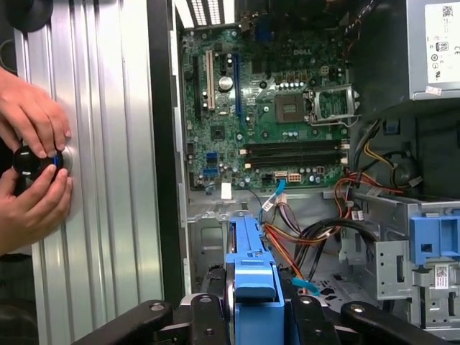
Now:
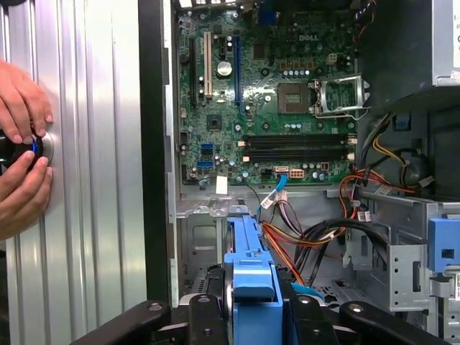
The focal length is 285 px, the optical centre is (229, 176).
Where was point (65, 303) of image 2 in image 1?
[86, 301]
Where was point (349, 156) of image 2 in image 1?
[342, 160]
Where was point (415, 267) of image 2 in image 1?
[399, 261]
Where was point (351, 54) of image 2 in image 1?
[342, 66]
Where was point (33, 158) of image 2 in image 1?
[55, 170]
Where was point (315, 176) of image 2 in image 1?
[311, 179]
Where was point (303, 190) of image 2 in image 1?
[301, 192]
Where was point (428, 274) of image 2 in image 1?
[411, 266]
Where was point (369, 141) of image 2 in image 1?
[360, 145]
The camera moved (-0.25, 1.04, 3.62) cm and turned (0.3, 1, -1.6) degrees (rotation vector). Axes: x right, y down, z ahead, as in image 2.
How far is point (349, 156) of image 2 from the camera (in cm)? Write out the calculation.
Same point in image 1: (342, 160)
Lens distortion: small
Without the rotation = (342, 160) rotated by (-0.3, -1, 1.6) degrees = (337, 165)
Shift in x = 337 - 349 = -12 px
Pixels from centre = 337 - 229 = 108 px
Depth = (focal length · move right - pixels from centre · move ahead) / shift = (285 · (-0.25) - 108 · 3.62) / (-12) = (-71.25 - 390.96) / (-12) = -462.21 / (-12) = 38.5 cm
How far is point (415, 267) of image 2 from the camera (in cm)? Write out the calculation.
Same point in image 1: (399, 261)
Lens distortion: small
Without the rotation = (399, 261) rotated by (-0.3, -1, 1.6) degrees = (390, 266)
Shift in x = 390 - 415 = -25 px
Pixels from centre = 390 - 229 = 161 px
Depth = (focal length · move right - pixels from centre · move ahead) / shift = (285 · (-0.25) - 161 · 3.62) / (-25) = (-71.25 - 582.82) / (-25) = -654.07 / (-25) = 26.2 cm
